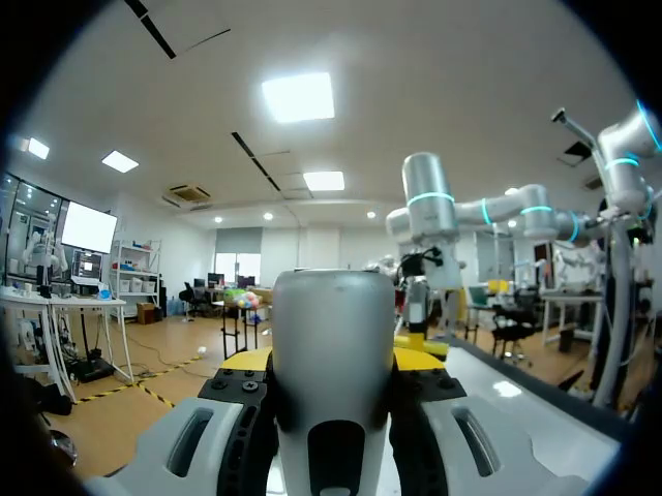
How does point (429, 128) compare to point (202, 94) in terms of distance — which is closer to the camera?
point (202, 94)

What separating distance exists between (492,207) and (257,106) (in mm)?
2129

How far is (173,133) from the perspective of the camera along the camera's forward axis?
5.645 feet

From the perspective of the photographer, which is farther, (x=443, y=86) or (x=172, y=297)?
(x=172, y=297)

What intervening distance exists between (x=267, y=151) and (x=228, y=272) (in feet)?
12.300

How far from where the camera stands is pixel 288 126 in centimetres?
205.0

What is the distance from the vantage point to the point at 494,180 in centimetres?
282.3

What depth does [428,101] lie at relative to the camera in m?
1.582

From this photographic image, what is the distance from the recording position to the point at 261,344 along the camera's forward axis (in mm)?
3019

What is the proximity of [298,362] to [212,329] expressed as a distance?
14.420 feet

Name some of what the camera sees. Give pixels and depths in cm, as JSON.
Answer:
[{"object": "probe", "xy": [333, 352], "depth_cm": 7.2}]

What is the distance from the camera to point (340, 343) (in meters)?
0.073

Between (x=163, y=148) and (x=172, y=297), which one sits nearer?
(x=163, y=148)

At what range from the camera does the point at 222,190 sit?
353.7 centimetres

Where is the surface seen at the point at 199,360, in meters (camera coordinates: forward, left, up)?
(2.004, 1.620, -1.238)

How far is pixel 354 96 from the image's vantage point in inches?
64.49

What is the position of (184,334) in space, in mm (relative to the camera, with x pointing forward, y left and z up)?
(2862, 2542, -1322)

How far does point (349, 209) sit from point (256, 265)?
2639 mm
